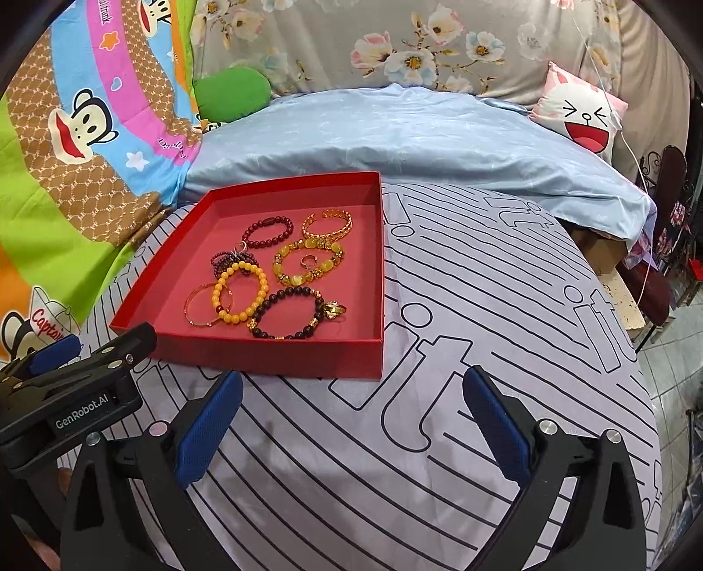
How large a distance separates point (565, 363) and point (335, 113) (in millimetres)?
782

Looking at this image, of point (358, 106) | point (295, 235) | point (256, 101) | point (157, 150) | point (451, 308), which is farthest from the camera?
point (256, 101)

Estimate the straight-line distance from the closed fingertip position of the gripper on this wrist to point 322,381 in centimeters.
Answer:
6.7

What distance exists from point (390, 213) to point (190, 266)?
0.257 meters

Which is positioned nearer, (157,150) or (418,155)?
(418,155)

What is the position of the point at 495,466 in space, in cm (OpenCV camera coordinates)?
(9.2, 11.0, 13.2)

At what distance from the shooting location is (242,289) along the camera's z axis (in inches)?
10.12

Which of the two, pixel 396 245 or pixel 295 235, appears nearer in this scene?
pixel 396 245

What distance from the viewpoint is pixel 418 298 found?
0.759ft

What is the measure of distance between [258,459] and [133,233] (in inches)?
17.91

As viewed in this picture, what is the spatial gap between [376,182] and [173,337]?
10.98 inches

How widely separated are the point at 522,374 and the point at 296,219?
0.301m

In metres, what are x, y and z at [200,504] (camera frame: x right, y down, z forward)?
(-0.106, 0.145, 0.125)

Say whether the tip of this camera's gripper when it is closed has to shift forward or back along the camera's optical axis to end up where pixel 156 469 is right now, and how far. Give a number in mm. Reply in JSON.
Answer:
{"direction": "back", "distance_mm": 85}

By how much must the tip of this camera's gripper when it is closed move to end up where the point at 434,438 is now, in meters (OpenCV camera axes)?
(0.052, 0.055, 0.024)

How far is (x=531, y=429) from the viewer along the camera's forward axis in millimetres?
61

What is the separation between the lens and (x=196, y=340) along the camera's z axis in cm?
16.5

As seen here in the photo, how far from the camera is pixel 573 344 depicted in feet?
0.584

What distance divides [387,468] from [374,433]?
0.026 meters

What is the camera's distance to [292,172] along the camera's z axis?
0.461 meters

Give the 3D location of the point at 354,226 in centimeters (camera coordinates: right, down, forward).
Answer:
(0.2, -8.0, 30.9)

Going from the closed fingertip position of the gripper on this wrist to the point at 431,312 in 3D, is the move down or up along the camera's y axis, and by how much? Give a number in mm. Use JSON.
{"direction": "up", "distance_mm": 22}

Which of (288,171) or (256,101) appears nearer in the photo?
(288,171)

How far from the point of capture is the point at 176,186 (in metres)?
0.449

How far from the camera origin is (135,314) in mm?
207

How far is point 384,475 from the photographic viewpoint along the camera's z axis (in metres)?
0.141

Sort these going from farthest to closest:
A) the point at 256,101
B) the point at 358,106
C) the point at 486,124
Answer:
the point at 256,101, the point at 358,106, the point at 486,124
